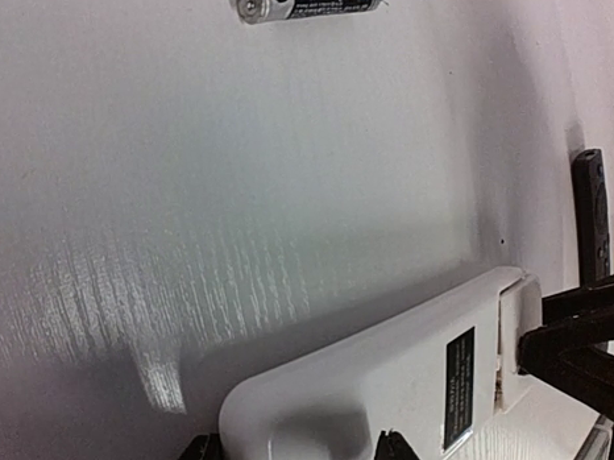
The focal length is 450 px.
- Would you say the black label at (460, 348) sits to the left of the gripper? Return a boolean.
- false
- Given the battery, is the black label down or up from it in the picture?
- down
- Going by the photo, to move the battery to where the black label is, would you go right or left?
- right
